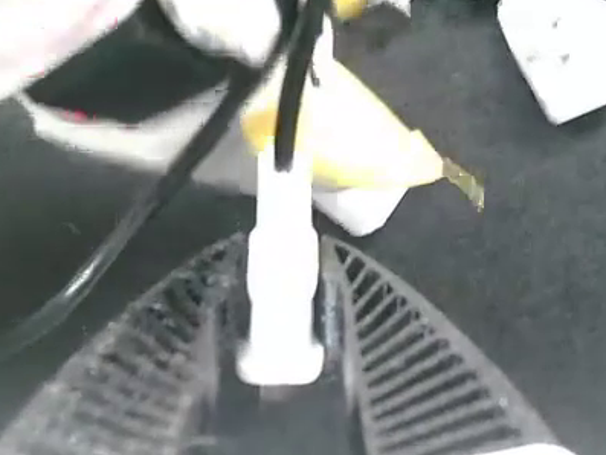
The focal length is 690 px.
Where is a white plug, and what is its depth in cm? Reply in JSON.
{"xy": [281, 354], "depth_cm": 11.7}
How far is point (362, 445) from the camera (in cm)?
8.6
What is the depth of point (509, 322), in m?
0.226
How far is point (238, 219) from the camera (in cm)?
21.6
